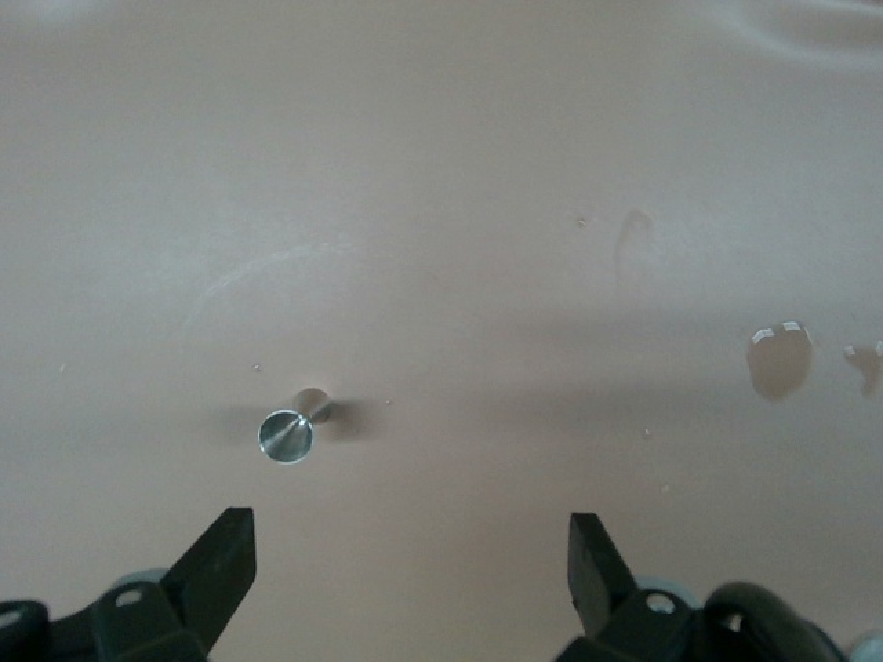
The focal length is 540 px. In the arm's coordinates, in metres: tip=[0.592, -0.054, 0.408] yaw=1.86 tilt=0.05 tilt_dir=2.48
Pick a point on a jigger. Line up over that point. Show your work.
Jigger: at (287, 433)
Going straight down, the gripper lands at: (420, 372)
Offset right in the picture ~ -0.118 m
Offset up in the picture ~ -0.038 m
Picture right, in the arm's axes = (cos(yaw), sin(yaw)) = (cos(1.86), sin(1.86)) = (-0.285, 0.958)
Picture up, in the arm's axes = (-sin(yaw), cos(yaw)) = (-0.958, -0.285)
Move = offset right * picture right + offset up * picture up = -0.118 * (-0.285, 0.958) + (-0.038) * (-0.958, -0.285) = (0.070, -0.102) m
New position = tip + move = (0.592, -0.054) + (0.070, -0.102) = (0.662, -0.156) m
Distance to move = sqrt(0.070**2 + (-0.102)**2) = 0.124 m
Lined up already (within 0.02 m)? 0.124 >= 0.02, so no
